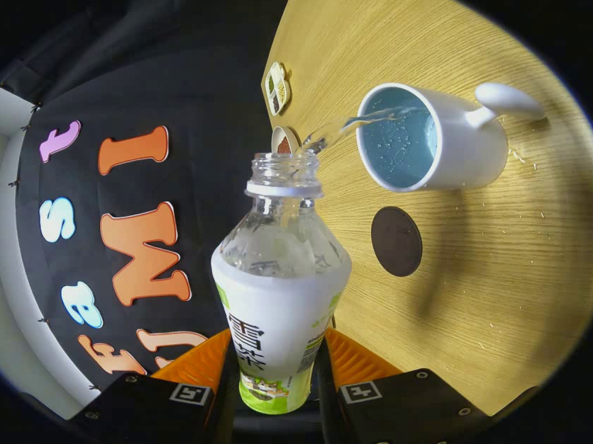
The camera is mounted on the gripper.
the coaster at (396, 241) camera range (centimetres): 32
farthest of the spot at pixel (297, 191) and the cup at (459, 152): cup at (459, 152)
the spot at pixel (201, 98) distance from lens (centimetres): 74
